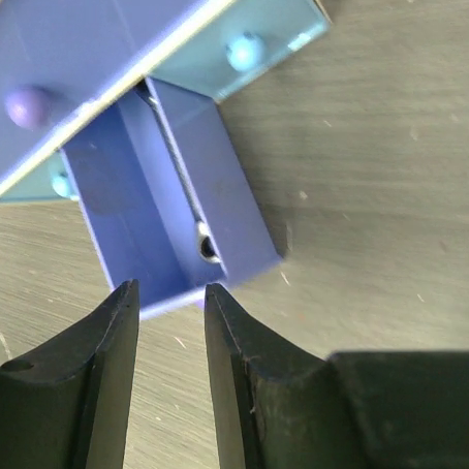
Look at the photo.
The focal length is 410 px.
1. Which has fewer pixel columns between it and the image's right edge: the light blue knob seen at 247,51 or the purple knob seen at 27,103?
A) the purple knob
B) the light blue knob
B
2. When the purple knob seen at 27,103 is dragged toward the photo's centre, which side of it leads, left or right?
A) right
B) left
A
